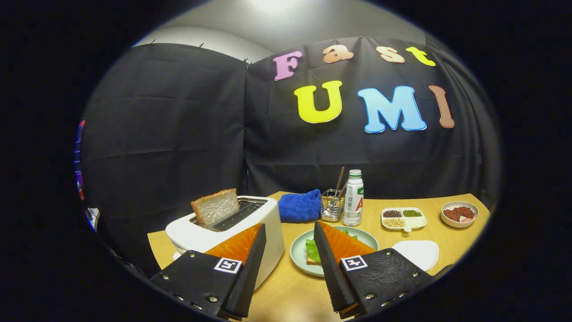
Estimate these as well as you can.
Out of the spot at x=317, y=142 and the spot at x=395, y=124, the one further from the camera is the spot at x=317, y=142.
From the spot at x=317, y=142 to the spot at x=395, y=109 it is 513 millimeters.
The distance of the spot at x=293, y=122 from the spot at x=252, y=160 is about 464 millimeters.
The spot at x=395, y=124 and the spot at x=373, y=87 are 269 millimeters apart.
